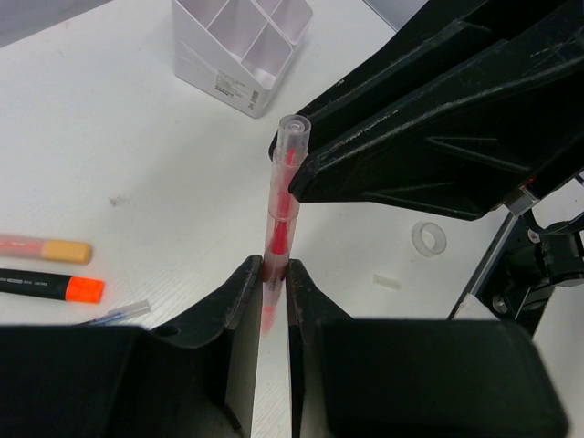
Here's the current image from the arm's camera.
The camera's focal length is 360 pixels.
Checking pixel (x=31, y=323) against pixel (x=281, y=255), the one with less depth is pixel (x=281, y=255).
Of pixel (x=333, y=88) and pixel (x=166, y=92), the one farther from the camera is pixel (x=166, y=92).
The real-world distance between pixel (x=401, y=293) and pixel (x=166, y=92) is approximately 446 mm.
The estimated distance from pixel (x=244, y=205) to pixel (x=31, y=323) is 274 mm.
